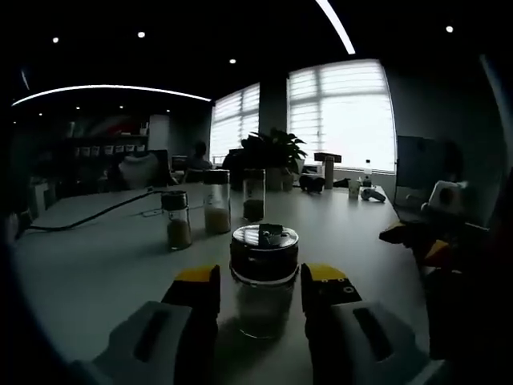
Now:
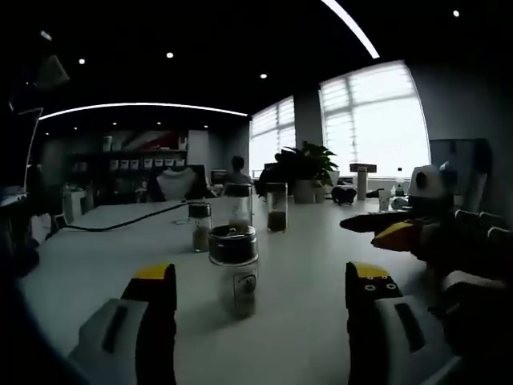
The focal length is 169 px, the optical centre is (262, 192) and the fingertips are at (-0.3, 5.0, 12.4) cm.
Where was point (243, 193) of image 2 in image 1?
[220, 179]
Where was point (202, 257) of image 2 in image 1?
[180, 256]
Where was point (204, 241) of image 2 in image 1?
[184, 238]
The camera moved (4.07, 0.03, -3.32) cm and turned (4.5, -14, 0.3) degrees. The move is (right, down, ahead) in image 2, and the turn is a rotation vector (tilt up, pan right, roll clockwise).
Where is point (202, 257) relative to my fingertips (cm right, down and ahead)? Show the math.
Match in image 1: (180, 256)
Lens distortion: too large to triangulate
Depth by eye ≈ 26.5 cm
Right of the camera ≈ -10.4 cm
Down from the camera ≈ 11.3 cm
From the fingertips = (right, down, depth) - fingertips = (-10.4, 11.3, 26.5) - (-0.3, 5.0, 12.4) = (-10.1, 6.3, 14.1) cm
Between the fingers? no
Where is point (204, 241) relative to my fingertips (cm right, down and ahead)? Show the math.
Match in image 1: (184, 238)
Lens distortion: too large to triangulate
Depth by eye ≈ 28.8 cm
Right of the camera ≈ -10.5 cm
Down from the camera ≈ 9.1 cm
From the fingertips = (right, down, depth) - fingertips = (-10.5, 9.1, 28.8) - (-0.3, 5.0, 12.4) = (-10.2, 4.1, 16.4) cm
Between the fingers? no
